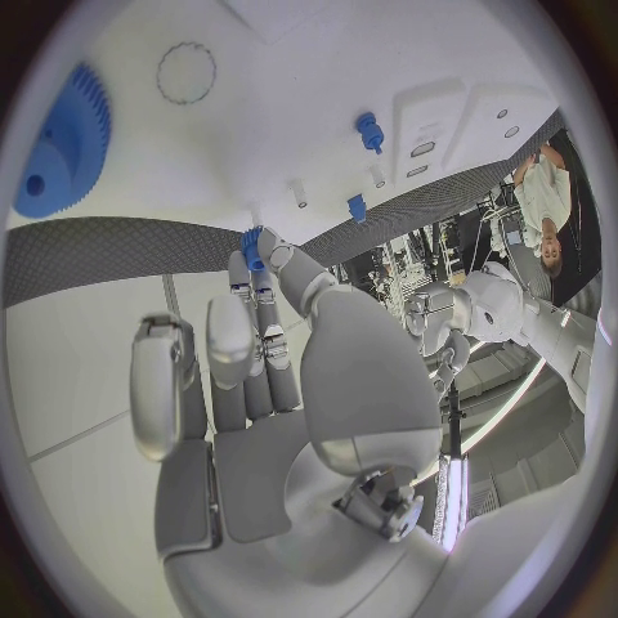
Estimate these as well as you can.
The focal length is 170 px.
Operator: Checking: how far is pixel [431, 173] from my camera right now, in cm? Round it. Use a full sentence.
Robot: From the lens, pixel [431, 173] is about 16 centimeters away.
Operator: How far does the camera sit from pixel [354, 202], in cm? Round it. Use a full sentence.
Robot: In camera coordinates, pixel [354, 202] has a depth of 19 centimeters.
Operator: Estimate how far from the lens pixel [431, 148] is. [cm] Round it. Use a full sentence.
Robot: The estimated depth of pixel [431, 148] from the camera is 11 centimeters.
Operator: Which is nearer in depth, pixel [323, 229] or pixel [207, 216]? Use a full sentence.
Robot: From the camera's viewpoint, the closer of pixel [323, 229] and pixel [207, 216] is pixel [207, 216].
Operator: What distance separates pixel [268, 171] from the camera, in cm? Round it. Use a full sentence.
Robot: Pixel [268, 171] has a depth from the camera of 11 centimeters.
